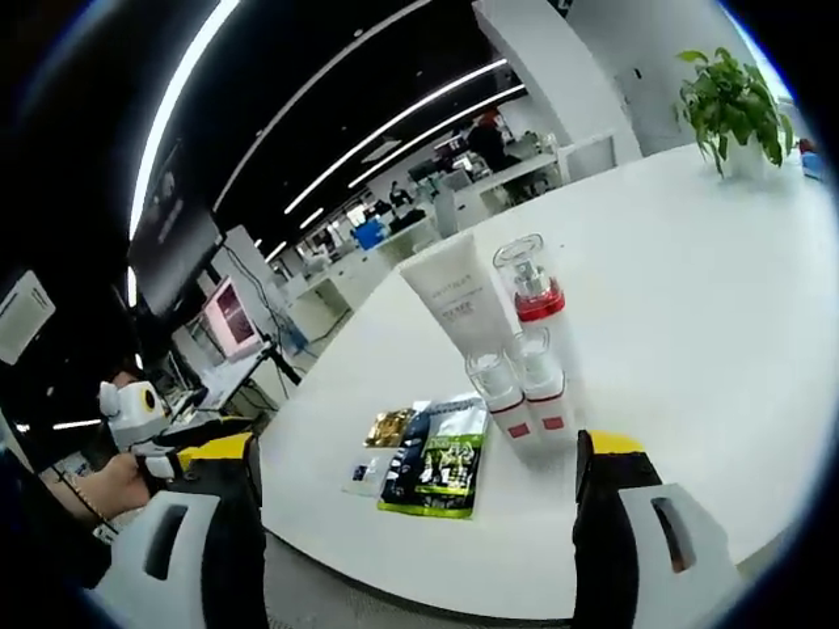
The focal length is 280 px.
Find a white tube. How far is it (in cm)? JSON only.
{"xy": [450, 281], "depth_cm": 20.3}
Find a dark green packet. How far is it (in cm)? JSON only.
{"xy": [433, 475], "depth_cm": 25.4}
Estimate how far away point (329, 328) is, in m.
4.044
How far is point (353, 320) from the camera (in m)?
0.944
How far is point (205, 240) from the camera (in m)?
0.547
